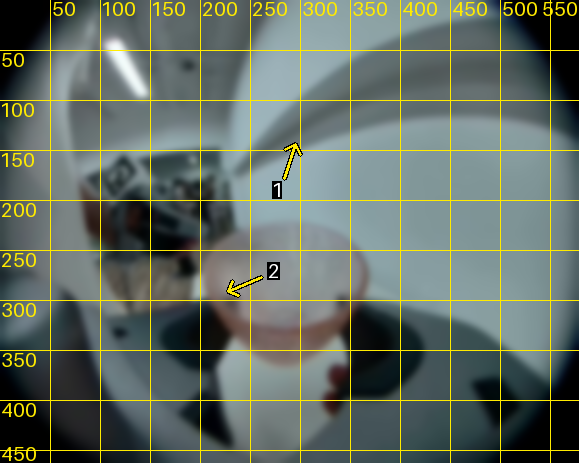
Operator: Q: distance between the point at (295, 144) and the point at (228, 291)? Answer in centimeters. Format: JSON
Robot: {"answer_cm": 93.4}
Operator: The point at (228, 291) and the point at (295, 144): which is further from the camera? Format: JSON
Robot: {"answer": "point at (295, 144)"}
